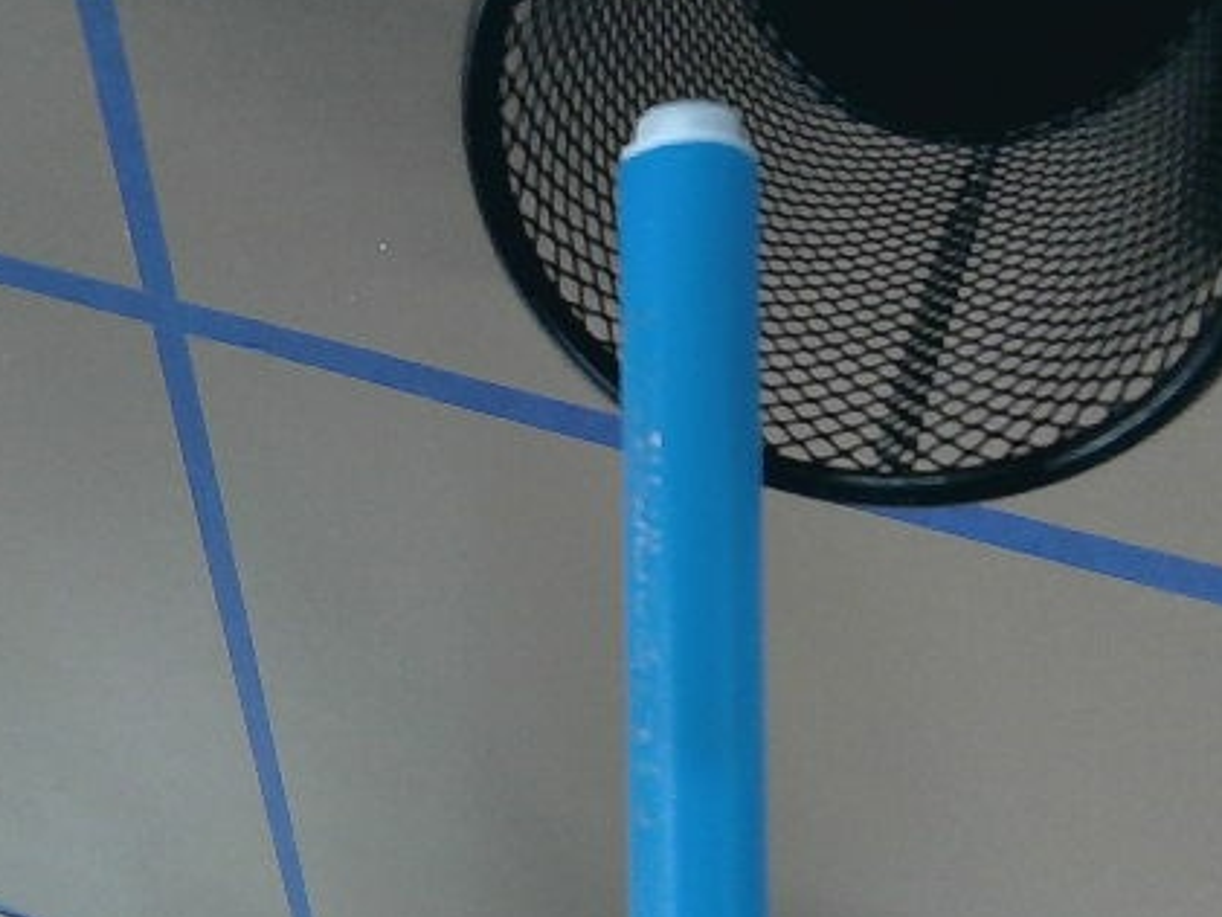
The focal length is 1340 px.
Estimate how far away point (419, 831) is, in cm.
46.5
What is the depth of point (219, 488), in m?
0.383
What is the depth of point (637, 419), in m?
0.137
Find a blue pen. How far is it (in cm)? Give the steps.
Position in the image: (689, 166)
Endpoints: (628, 635), (759, 633)
Size in the image = √((759 - 628)² + (635 - 633)²) = 131 px
Physical size ≈ 1.3 cm
Depth = focal length × physical size / size in the image = 1340 × 1.3 / 131 = 13.3 cm
